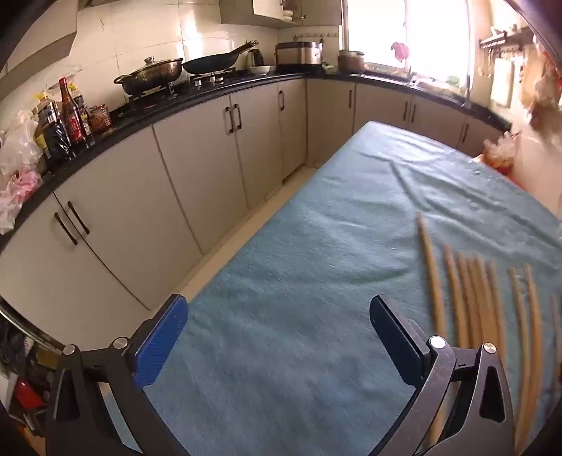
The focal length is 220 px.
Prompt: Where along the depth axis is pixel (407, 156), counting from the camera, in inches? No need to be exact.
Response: Roughly 8 inches.

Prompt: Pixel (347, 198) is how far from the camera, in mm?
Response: About 167 millimetres.

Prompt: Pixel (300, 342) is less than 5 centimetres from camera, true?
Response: No

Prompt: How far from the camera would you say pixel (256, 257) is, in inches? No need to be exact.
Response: Approximately 5 inches.

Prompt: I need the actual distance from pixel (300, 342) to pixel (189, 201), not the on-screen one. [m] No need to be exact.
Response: The distance is about 0.59 metres.

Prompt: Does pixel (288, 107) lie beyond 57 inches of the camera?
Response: No

